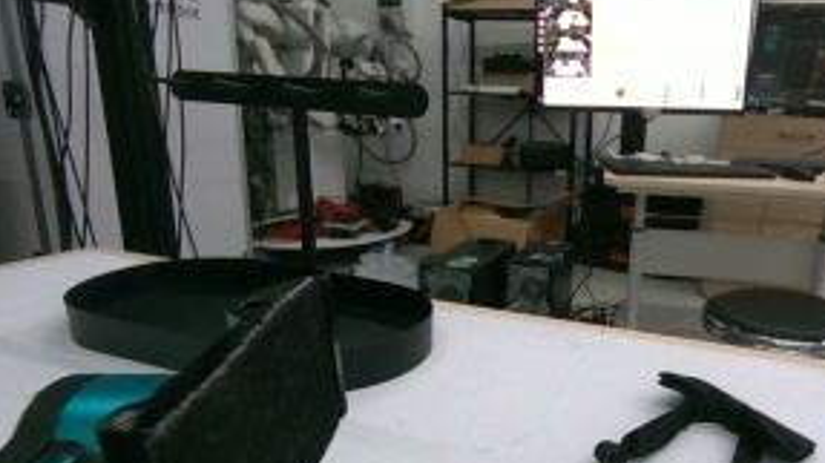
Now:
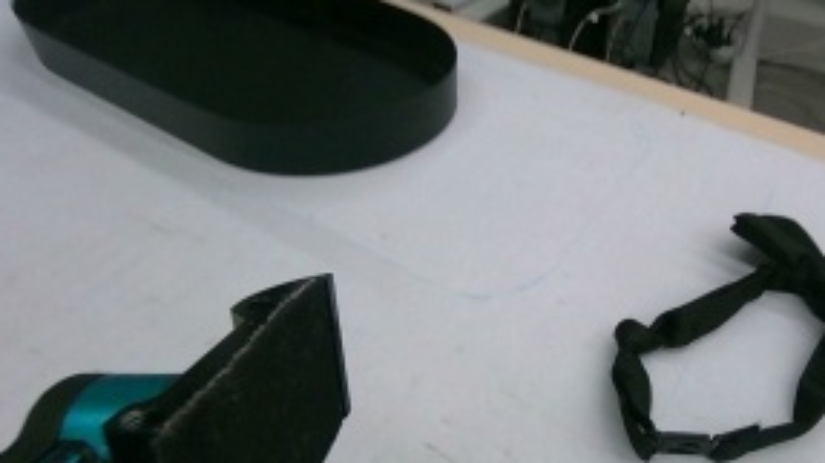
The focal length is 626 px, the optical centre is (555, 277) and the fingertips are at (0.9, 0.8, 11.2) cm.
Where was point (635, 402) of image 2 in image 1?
out of view
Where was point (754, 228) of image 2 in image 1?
[673, 379]
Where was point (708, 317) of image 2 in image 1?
[658, 435]
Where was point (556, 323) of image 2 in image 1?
[549, 457]
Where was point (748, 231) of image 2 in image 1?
[671, 380]
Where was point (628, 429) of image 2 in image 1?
out of view
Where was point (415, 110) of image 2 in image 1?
[404, 345]
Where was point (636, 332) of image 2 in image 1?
[610, 447]
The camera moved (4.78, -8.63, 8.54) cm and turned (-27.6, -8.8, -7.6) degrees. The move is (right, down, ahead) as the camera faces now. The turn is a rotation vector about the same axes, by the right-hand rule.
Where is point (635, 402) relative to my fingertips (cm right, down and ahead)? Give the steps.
Same point in image 1: out of view, so can't triangulate
Depth ≈ 21.7 cm
Right of the camera = (x − centre x) × depth / focal length = (635 − 555) × 21.7 / 626 = 2.8 cm
Down from the camera = (y − centre y) × depth / focal length = (402 − 277) × 21.7 / 626 = 4.3 cm
Offset = (right, down, depth) − fingertips = (2.8, 4.3, 21.7) − (0.9, 0.8, 11.2) = (1.9, 3.5, 10.5) cm
Between the fingers? no
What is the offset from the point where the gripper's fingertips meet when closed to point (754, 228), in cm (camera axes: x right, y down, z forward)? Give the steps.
Same point in image 1: (673, 379)
Lens distortion: small
Without the rotation = (673, 379) rotated by (27.6, 8.8, 7.6) degrees = (789, 91)
Parallax in y = 91 − 228 = -137 px
Pixels from centre = 91 − 277 = -186 px
Depth = (focal length × move down − pixels from centre × move ahead) / parallax = (626 × (-8.63) − (-186) × 8.54) / (-137) = (-5402.38 − (-1588.44)) / (-137) = -3813.94 / (-137) = 27.8 cm
Right of the camera = (x − centre x) × depth / focal length = (754 − 555) × 27.8 / 626 = 8.8 cm
Down from the camera = (y − centre y) × depth / focal length = (228 − 277) × 27.8 / 626 = -2.2 cm
Offset = (right, down, depth) − fingertips = (8.8, -2.2, 27.8) − (0.9, 0.8, 11.2) = (7.9, -3.0, 16.6) cm
Between the fingers? no
